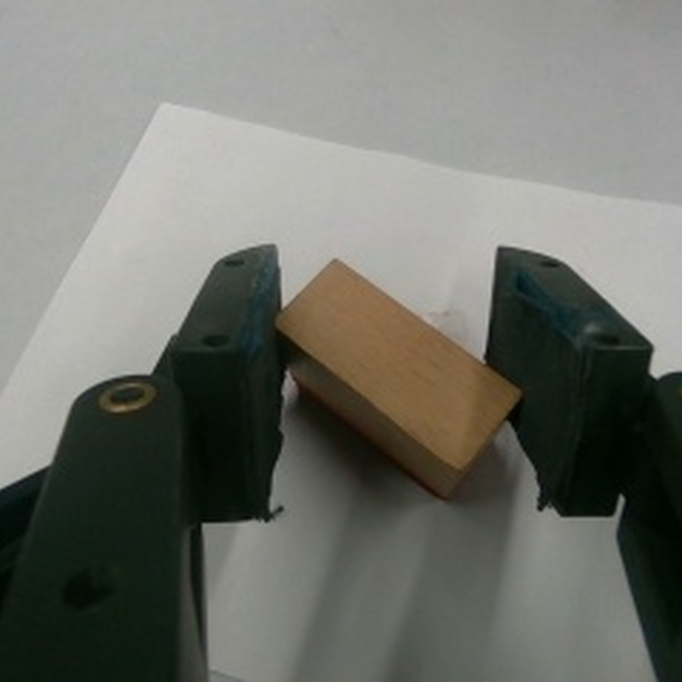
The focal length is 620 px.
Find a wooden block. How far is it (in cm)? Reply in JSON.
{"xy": [396, 373], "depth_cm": 8.5}
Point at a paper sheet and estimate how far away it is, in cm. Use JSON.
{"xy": [663, 296], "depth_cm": 11.7}
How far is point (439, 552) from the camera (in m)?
0.100
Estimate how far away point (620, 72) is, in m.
0.142
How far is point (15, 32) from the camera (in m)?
0.157
